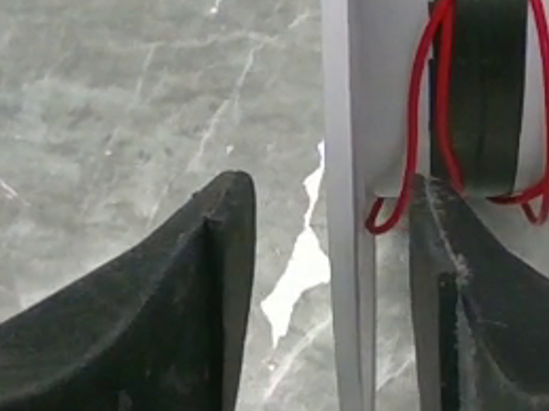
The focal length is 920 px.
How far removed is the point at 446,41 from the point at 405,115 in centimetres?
1.7

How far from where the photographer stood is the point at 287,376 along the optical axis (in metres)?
0.321

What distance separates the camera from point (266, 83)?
0.313m

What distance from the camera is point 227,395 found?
0.449 ft

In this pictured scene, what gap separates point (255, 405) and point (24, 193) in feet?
0.351

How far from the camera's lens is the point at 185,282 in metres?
0.109

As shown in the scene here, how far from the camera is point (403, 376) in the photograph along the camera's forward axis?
31.6 cm

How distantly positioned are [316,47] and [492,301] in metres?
0.226

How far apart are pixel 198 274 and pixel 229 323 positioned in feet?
0.091

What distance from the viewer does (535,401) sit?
0.052 meters

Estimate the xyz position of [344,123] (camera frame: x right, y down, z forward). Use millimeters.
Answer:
(9, -11, 122)

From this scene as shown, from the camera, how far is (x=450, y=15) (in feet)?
0.551

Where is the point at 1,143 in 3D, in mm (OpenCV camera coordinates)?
(-93, -22, 326)

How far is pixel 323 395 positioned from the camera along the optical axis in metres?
0.321

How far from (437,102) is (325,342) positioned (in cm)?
15.6

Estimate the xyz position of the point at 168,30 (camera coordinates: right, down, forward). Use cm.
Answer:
(-3.6, -6.0, 31.5)

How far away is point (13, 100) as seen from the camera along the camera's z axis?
32.4cm
